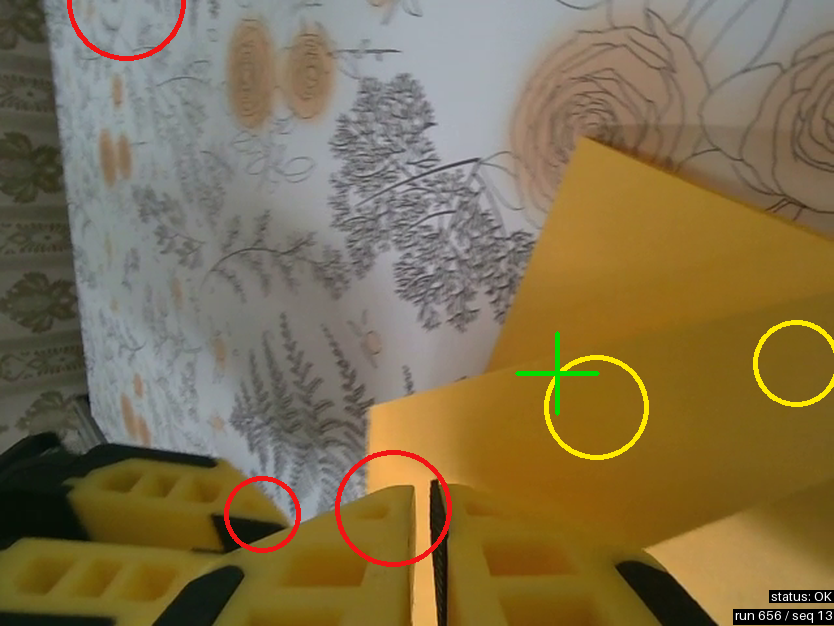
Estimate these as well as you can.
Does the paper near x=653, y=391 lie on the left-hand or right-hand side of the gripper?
right
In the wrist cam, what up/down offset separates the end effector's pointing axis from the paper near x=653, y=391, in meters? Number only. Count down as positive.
-0.026
